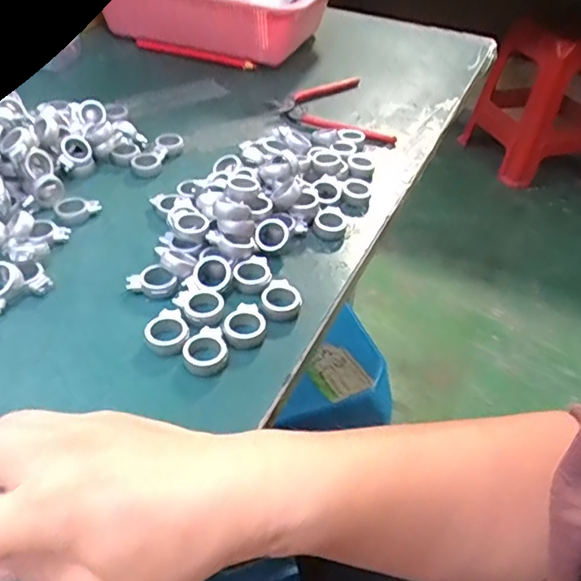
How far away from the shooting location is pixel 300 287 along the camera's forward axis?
0.380m

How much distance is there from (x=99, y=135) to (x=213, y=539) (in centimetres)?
38.2

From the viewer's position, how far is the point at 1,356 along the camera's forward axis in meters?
0.327

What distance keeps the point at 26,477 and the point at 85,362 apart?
13.5cm

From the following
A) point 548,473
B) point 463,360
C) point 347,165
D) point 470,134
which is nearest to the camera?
point 548,473

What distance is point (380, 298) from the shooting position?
4.505ft

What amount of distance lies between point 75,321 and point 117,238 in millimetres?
90

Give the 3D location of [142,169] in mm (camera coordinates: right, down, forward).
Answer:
(-127, -104, 478)

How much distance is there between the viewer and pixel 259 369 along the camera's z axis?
335 mm

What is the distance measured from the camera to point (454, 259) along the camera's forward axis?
1.605m

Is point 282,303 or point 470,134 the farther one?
point 470,134

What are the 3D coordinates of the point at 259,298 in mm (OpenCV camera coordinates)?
(-20, 5, 366)

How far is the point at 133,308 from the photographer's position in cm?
36.1

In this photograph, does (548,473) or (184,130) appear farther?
(184,130)

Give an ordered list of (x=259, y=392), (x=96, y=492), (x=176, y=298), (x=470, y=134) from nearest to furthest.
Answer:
1. (x=96, y=492)
2. (x=259, y=392)
3. (x=176, y=298)
4. (x=470, y=134)

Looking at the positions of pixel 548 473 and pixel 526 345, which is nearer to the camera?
pixel 548 473

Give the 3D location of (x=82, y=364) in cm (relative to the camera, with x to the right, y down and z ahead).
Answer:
(-12.2, 4.4, 32.8)

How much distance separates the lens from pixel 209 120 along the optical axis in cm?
56.8

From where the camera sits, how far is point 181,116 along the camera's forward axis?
22.31 inches

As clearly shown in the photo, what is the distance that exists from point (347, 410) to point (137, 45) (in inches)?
20.34

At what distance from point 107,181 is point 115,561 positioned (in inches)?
13.79

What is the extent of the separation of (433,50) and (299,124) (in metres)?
0.290

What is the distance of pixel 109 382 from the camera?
321mm
